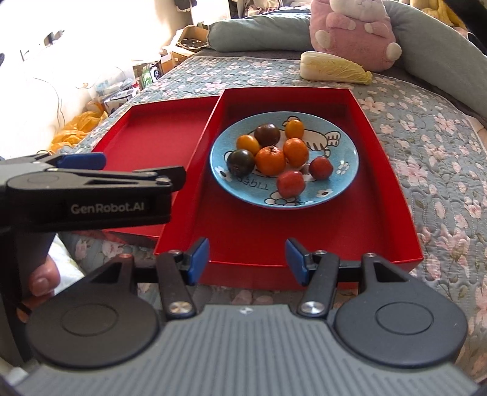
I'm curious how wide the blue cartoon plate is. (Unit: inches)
7.9 inches
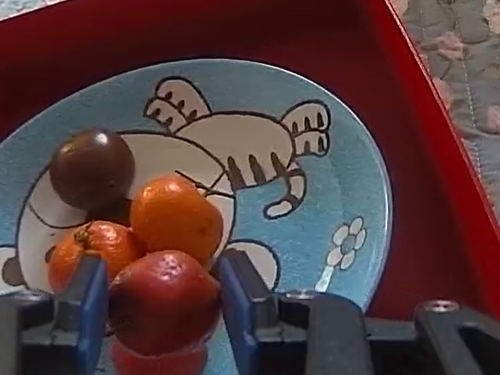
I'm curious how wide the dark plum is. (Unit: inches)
1.6 inches
